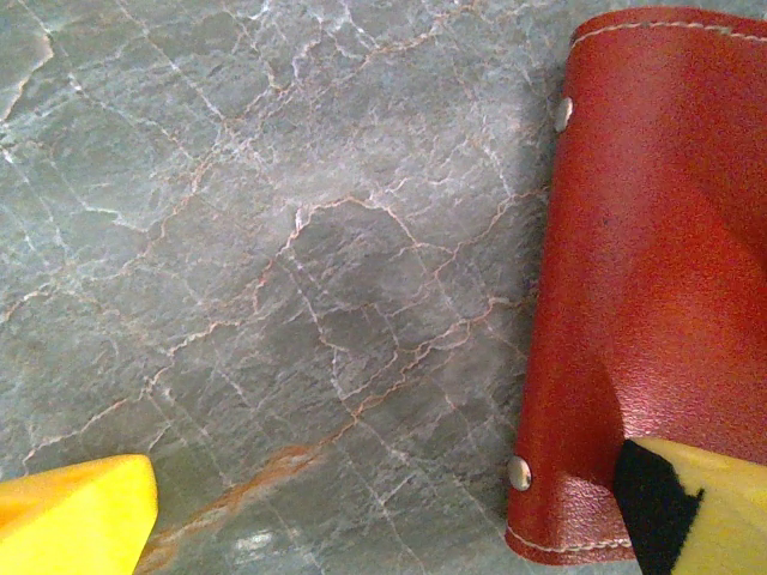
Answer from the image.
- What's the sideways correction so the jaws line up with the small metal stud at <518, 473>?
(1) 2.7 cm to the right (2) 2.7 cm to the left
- (1) 2.7 cm to the right
